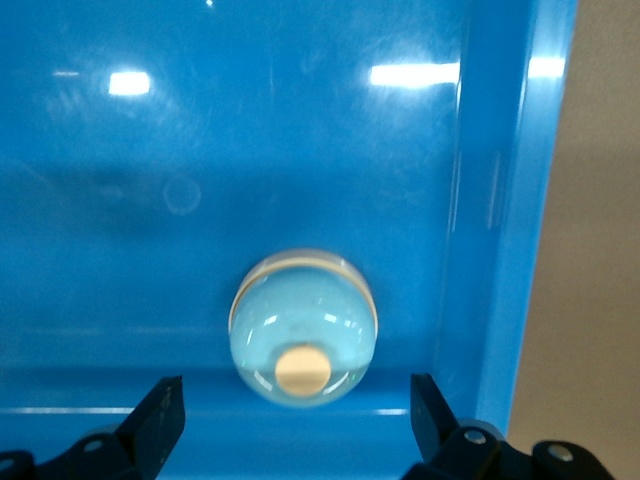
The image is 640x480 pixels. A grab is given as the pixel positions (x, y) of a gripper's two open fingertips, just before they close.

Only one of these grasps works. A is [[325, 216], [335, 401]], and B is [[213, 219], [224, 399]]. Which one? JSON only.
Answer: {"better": "A", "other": "slips"}

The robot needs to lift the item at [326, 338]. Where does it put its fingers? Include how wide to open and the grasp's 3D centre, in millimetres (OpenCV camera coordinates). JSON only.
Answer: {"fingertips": [[205, 303], [398, 328]], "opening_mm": 83, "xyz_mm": [-8, 32, 164]}

